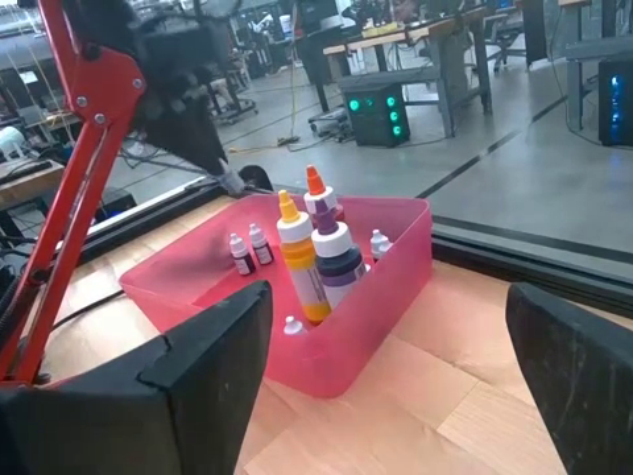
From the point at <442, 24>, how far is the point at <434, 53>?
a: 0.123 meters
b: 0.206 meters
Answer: b
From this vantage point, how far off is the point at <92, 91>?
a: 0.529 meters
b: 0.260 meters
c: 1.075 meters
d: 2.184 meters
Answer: b
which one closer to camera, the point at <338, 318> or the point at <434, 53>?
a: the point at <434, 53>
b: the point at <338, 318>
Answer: b
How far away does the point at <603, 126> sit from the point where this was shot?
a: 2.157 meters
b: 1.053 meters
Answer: a
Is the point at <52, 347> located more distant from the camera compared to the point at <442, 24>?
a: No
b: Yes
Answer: a
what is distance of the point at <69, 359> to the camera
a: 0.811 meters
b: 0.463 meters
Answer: b
